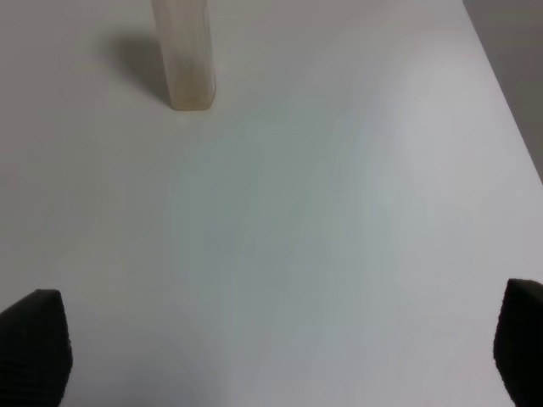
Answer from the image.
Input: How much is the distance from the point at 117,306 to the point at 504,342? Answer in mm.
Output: Best guess: 309 millimeters.
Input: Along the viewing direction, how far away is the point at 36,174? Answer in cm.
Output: Close to 44 centimeters.
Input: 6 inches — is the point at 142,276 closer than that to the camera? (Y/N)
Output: N
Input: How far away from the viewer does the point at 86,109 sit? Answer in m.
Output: It's roughly 0.49 meters from the lens.
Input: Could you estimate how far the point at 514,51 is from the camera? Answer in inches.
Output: I'd estimate 30 inches.
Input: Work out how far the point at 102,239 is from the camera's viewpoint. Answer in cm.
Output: The camera is 40 centimeters from the point at 102,239.
